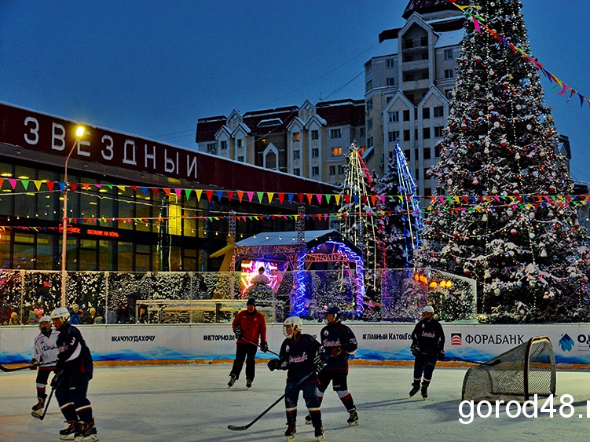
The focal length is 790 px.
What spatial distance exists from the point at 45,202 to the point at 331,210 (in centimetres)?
2379

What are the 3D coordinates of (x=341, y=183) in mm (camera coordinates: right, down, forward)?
(3618, -2943, 61415)

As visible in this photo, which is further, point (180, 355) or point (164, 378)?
point (180, 355)

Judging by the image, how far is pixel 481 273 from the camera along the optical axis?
25477 mm

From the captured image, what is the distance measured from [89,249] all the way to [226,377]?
2187 cm

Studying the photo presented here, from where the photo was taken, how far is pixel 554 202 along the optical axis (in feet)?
80.6

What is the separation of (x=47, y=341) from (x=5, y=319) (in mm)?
11302

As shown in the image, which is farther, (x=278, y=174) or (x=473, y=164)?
(x=278, y=174)

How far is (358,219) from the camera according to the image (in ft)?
169

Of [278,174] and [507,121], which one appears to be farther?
[278,174]

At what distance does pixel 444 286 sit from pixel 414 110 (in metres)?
55.6

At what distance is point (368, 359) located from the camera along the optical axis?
2336 cm

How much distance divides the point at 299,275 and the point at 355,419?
44.3ft

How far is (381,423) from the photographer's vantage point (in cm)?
1174

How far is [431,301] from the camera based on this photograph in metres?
23.5

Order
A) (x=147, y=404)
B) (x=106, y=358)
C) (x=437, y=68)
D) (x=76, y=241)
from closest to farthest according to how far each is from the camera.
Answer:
(x=147, y=404)
(x=106, y=358)
(x=76, y=241)
(x=437, y=68)

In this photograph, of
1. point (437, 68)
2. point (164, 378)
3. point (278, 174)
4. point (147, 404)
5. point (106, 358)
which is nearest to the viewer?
point (147, 404)

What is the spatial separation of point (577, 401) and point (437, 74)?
65979 millimetres

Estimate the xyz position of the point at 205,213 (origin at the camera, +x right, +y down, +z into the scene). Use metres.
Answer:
(-5.28, -0.46, 46.47)

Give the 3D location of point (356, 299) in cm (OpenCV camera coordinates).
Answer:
(193, 247, 2474)

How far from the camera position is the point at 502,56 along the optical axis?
87.0 ft

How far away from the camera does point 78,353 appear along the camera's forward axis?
1045 cm

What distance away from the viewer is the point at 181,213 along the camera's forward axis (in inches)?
1786
